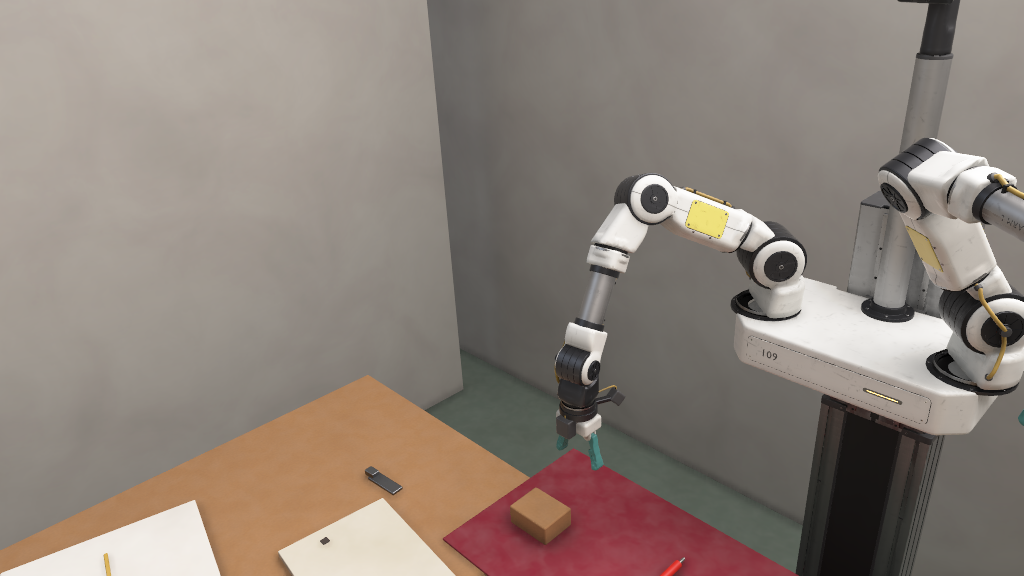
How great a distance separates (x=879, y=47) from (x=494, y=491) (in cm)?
140.8

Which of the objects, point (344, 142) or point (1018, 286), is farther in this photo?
point (344, 142)

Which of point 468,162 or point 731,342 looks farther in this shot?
point 468,162

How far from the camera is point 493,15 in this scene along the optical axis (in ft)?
8.936

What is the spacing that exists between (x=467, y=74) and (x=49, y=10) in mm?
1468

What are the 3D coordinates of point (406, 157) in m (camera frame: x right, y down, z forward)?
(-0.393, -0.486, 2.750)

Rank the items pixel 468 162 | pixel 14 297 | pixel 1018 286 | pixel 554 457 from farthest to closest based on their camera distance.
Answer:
pixel 468 162 → pixel 554 457 → pixel 14 297 → pixel 1018 286

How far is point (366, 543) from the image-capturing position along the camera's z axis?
149.3 centimetres

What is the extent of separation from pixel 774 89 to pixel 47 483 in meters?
2.380

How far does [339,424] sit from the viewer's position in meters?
1.894

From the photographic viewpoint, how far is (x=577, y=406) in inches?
51.33

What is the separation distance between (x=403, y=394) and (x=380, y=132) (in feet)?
3.575

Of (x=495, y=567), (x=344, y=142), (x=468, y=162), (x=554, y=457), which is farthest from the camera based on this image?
(x=468, y=162)

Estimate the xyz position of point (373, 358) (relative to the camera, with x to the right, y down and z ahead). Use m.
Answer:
(-0.545, 0.278, 2.910)

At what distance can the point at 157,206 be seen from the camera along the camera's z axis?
7.145 feet

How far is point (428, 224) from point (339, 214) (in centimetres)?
40.9

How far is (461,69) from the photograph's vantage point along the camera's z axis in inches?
116.27

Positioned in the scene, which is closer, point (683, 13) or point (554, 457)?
point (683, 13)

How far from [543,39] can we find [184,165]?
125.7 cm

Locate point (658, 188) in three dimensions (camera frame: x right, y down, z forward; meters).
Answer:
(0.251, -0.170, 1.265)

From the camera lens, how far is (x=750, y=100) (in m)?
2.097

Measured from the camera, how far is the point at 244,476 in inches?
67.93

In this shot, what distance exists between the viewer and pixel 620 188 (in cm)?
130.9
